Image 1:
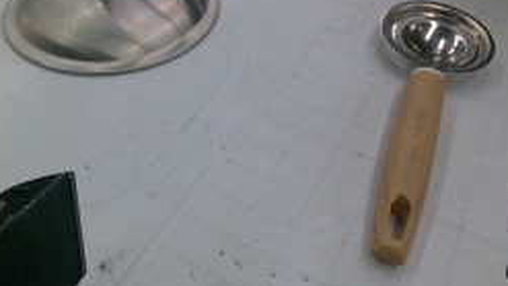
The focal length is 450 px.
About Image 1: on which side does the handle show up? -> Right.
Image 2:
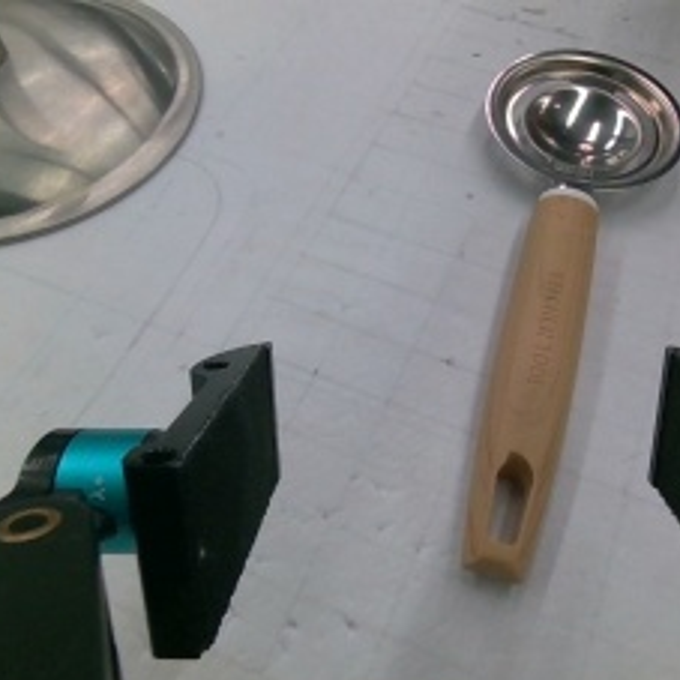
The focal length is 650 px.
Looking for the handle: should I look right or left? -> Right.
